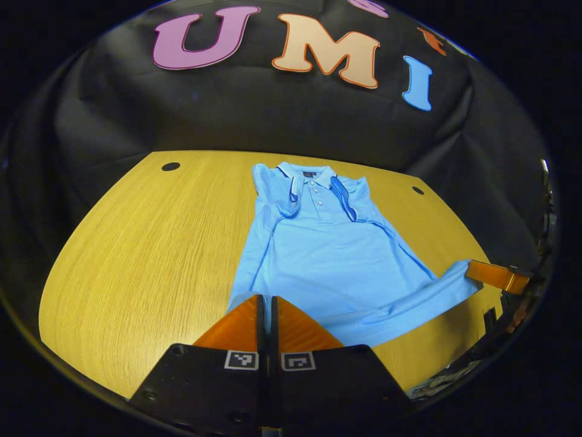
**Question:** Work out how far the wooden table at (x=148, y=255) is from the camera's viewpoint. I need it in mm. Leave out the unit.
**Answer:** 229

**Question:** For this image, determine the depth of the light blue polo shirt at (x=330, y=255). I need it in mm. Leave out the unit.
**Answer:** 295

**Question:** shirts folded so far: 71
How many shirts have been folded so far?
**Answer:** 71 shirts

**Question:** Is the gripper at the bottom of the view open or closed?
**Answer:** It looks closed, or nearly so.

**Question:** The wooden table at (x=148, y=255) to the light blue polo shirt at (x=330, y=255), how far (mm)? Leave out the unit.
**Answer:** 282

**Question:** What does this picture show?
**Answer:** It shows a light blue shirt laid on a wooden table in front of a dark backdrop, seen from a camera above a gripper.

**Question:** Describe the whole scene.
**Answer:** A light blue garment with a collar and buttons is spread out on a wood-grain table, with part of it stretched toward the right, where an orange-tipped gripper is. Another gripper with orange parts and black-and-white markers is at the bottom of the view. Behind the table is a dark cloth backdrop with large colorful letters on it.

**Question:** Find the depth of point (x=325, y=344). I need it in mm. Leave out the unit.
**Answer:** 79

